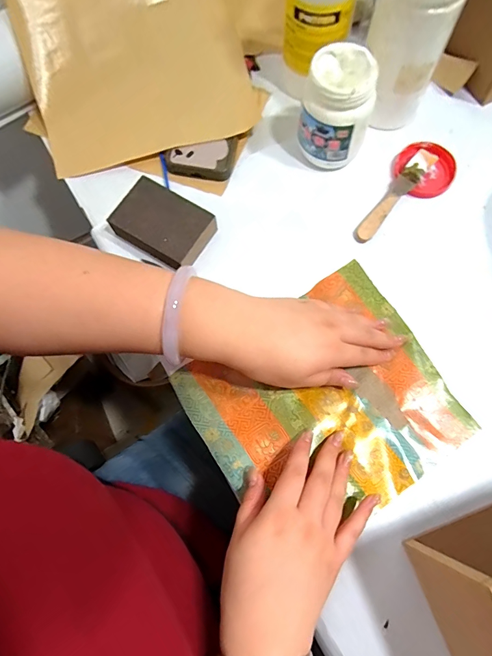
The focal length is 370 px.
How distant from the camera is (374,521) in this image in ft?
1.069

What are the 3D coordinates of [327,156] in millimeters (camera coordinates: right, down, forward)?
(96, -190, 448)

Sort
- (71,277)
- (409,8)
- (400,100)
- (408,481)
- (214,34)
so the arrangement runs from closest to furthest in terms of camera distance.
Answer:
(71,277) < (408,481) < (409,8) < (400,100) < (214,34)

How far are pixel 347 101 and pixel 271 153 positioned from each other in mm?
113

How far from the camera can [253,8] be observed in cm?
54.8

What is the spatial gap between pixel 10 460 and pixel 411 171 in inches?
18.83

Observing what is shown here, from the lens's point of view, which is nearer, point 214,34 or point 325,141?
point 325,141

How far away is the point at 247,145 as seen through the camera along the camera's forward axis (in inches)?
19.09

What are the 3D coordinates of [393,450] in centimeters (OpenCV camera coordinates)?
(14.7, 12.3, 34.2)

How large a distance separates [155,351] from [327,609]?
0.280m

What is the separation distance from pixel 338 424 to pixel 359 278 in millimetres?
166

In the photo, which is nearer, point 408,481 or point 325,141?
point 408,481

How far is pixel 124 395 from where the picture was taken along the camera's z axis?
1.066m

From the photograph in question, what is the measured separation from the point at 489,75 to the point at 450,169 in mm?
132

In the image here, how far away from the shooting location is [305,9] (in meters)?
0.431

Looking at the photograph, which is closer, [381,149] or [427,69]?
[427,69]

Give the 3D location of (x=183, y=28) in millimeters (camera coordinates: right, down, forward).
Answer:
(-68, -335, 483)

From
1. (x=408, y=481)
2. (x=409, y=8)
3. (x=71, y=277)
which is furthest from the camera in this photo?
(x=409, y=8)

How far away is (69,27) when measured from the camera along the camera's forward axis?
47.7cm

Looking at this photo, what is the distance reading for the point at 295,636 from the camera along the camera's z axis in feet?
0.760

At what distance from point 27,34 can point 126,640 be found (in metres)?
0.590

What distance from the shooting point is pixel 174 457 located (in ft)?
1.689

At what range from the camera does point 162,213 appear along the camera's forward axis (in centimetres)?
42.9
